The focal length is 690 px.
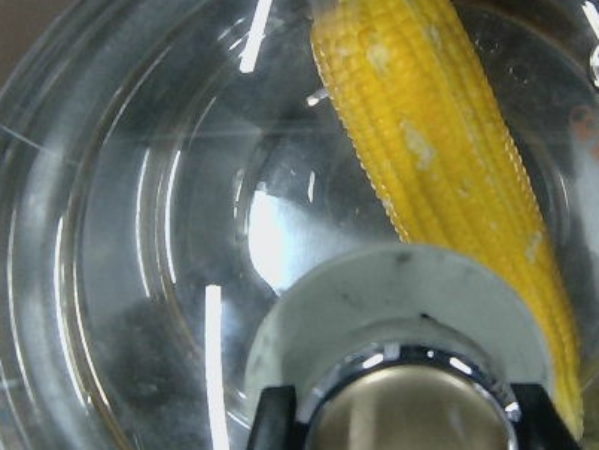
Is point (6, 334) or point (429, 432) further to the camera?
point (6, 334)

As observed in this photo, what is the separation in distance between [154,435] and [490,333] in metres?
0.131

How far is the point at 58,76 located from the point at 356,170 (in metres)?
0.134

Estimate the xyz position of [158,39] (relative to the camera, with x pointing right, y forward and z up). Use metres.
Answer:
(-0.039, 0.194, 0.052)

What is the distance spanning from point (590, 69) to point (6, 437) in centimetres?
21.9

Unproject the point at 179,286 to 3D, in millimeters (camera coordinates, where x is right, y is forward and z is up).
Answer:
(-47, 282, -24)

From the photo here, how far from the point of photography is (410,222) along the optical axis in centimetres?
23.0

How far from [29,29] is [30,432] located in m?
0.190

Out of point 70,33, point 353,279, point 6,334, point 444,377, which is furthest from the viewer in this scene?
point 6,334

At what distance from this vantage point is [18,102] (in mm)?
186

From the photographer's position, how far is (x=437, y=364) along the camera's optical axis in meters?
0.133

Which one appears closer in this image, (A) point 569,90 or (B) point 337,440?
(B) point 337,440

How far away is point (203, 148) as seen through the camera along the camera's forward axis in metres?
0.274

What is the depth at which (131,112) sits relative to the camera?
212mm

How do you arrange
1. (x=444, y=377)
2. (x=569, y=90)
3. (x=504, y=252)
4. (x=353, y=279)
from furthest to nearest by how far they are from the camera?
1. (x=569, y=90)
2. (x=504, y=252)
3. (x=353, y=279)
4. (x=444, y=377)

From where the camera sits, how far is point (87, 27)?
182 millimetres

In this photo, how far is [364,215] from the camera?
289 mm

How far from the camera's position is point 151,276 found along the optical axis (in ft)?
0.890

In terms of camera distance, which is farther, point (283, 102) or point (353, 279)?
point (283, 102)

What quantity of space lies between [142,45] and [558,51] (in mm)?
147

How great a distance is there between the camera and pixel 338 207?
11.41 inches

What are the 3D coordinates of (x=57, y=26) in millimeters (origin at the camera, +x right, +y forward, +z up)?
(-62, 180, 51)

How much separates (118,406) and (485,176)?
0.138 meters
